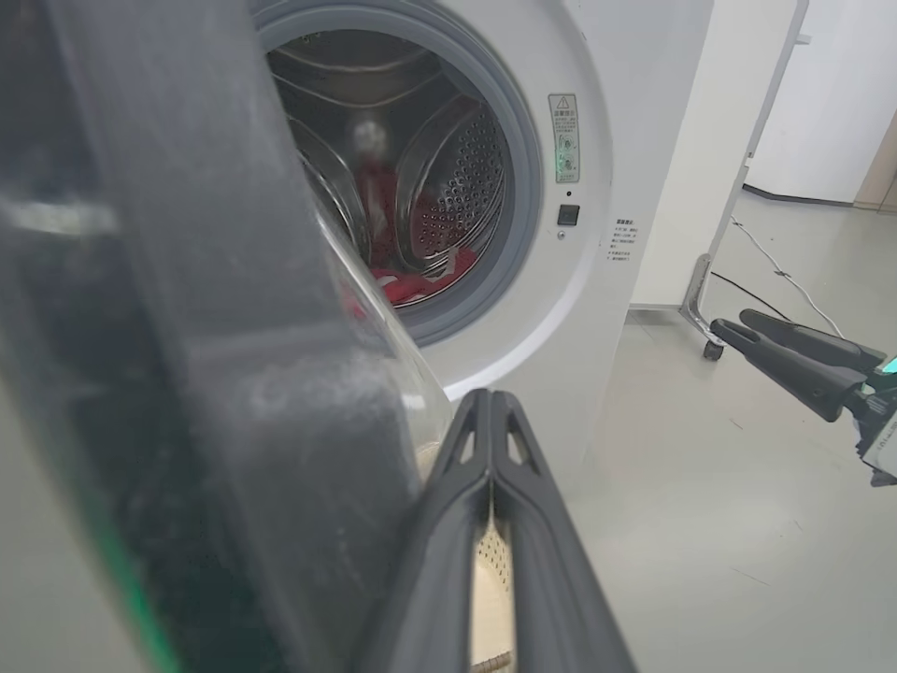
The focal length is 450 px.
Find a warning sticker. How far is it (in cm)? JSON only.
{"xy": [562, 101], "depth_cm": 39.7}
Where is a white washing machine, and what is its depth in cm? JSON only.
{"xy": [455, 180], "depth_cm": 69.8}
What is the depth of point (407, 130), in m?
0.671
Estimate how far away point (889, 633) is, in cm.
58.3
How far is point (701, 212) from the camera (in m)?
1.109
